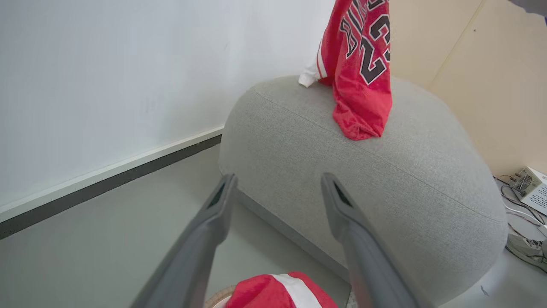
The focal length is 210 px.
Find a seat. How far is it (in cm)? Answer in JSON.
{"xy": [384, 183], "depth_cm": 32.5}
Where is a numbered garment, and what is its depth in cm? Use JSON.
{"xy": [363, 77], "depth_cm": 33.8}
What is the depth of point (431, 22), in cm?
114.6
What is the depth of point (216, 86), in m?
0.63
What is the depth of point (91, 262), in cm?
37.4
